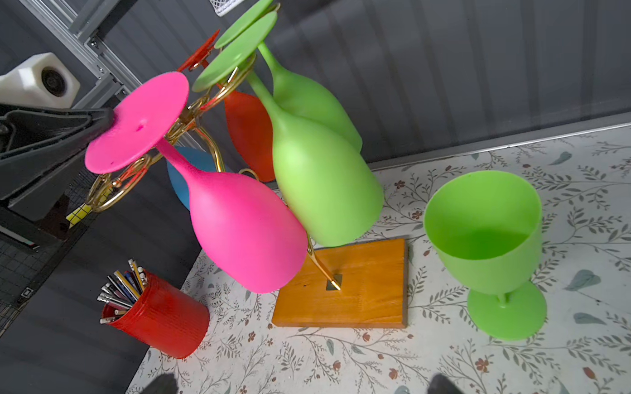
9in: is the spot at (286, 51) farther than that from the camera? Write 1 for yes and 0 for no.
1
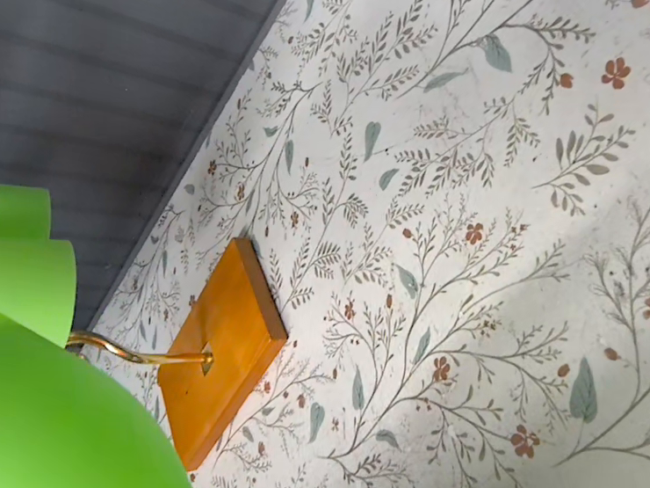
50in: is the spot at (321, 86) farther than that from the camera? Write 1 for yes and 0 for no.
0
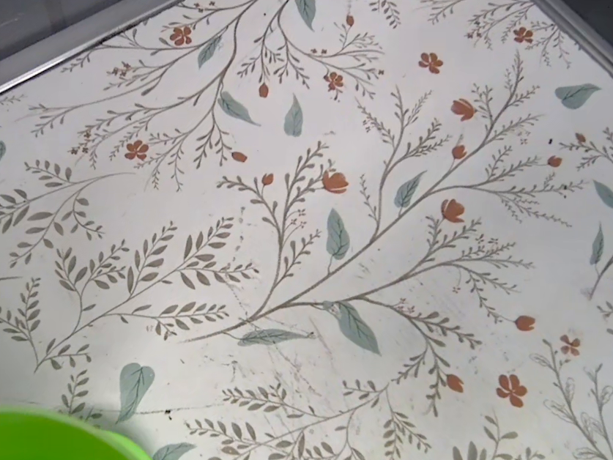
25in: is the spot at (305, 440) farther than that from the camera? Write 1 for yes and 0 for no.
0
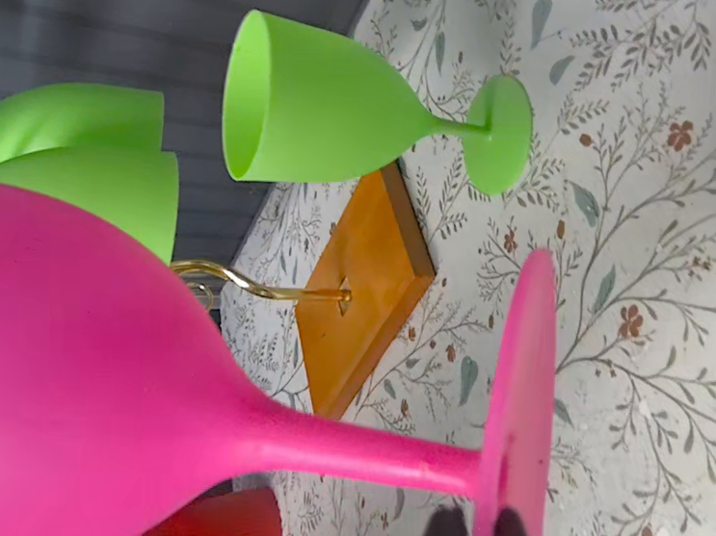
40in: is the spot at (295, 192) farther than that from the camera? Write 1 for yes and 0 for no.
0
